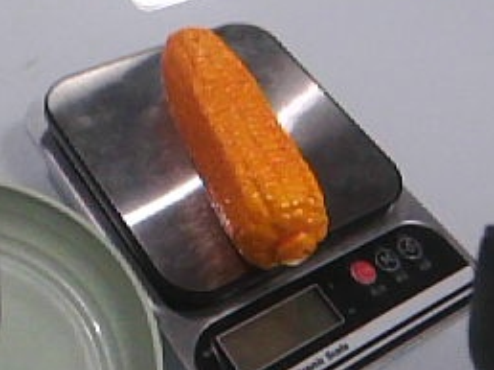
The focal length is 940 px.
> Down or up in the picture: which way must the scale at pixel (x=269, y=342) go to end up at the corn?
up
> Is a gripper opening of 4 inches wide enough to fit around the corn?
Yep
